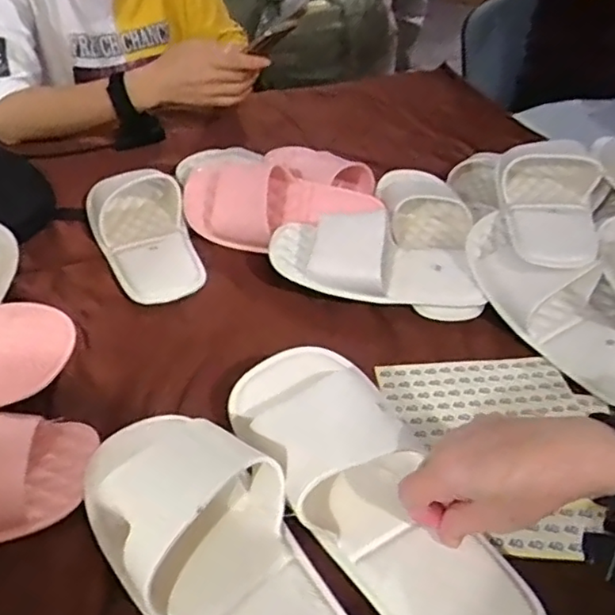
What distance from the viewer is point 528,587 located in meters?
0.406

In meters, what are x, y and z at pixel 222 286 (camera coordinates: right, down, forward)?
(-0.092, -0.023, 0.680)

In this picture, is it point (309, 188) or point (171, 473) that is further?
point (309, 188)

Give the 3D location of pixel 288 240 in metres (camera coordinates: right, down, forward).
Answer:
(-0.021, -0.073, 0.685)

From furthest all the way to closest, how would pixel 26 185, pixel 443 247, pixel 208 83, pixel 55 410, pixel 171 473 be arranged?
pixel 208 83, pixel 26 185, pixel 443 247, pixel 55 410, pixel 171 473

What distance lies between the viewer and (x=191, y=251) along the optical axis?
711 millimetres

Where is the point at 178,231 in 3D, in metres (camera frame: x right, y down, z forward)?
(-0.151, -0.089, 0.736)

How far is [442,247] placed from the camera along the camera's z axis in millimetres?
696

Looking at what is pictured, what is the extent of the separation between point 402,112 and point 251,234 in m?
0.466

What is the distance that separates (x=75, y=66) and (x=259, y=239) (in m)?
0.586

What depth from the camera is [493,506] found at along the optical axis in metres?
0.381

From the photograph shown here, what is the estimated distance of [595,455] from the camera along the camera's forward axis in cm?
36.4

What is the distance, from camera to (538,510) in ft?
1.226

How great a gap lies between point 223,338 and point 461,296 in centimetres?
24.4

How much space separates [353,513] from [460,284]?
11.50 inches

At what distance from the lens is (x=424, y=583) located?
416mm

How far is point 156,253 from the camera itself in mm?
701

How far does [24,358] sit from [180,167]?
44.8cm

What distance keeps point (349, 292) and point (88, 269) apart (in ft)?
0.928

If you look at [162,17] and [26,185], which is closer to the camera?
[26,185]

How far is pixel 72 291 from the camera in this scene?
0.657m

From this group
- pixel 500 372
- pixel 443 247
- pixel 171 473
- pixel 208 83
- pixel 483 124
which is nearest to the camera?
pixel 171 473

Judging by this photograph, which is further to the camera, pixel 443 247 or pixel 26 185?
pixel 26 185
